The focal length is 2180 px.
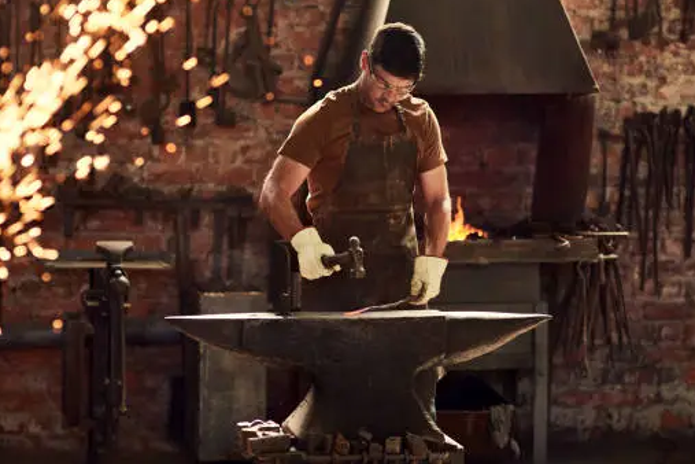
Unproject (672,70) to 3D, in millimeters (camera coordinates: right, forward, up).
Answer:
(1551, 10410, 769)

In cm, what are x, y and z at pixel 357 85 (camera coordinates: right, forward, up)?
(3, 670, 45)

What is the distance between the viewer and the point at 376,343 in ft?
20.3

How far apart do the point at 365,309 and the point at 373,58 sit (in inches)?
29.7

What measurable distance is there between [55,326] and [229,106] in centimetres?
128

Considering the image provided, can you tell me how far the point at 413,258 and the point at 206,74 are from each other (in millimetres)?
3199

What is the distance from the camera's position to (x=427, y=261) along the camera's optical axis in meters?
6.89

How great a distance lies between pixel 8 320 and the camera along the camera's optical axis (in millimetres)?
9862

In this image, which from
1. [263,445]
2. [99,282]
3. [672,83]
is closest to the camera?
[263,445]

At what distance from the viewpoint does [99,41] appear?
9.87 m

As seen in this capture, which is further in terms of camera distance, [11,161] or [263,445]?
[11,161]

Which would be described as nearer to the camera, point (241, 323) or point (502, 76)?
point (241, 323)

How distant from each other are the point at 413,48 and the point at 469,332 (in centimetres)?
85

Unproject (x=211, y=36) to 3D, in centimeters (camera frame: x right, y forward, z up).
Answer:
(-62, 995, 89)

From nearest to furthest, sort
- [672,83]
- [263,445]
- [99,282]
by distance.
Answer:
1. [263,445]
2. [99,282]
3. [672,83]

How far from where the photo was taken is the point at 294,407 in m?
9.80

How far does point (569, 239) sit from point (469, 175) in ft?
3.02

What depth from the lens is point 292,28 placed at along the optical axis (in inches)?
394

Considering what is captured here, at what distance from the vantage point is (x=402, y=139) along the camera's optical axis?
22.2 ft

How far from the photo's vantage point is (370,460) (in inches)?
242

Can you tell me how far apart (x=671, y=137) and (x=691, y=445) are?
1.47m

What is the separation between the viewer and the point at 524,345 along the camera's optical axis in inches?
369
